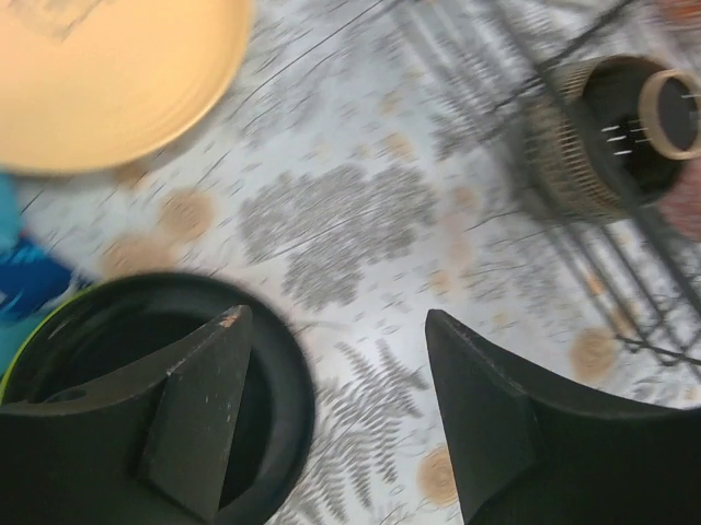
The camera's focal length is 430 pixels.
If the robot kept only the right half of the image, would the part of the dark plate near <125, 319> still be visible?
No.

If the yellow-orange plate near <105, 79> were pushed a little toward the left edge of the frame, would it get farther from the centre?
Yes.

